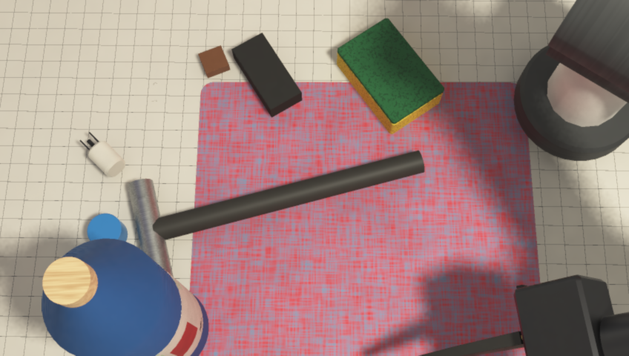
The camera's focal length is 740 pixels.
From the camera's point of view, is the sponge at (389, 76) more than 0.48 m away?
Yep
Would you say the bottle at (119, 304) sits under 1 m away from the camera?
Yep
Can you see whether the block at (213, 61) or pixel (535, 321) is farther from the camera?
block at (213, 61)
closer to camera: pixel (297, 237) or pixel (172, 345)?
pixel (172, 345)
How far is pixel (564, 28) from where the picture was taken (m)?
0.449
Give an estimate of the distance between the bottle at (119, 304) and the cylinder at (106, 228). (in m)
0.277
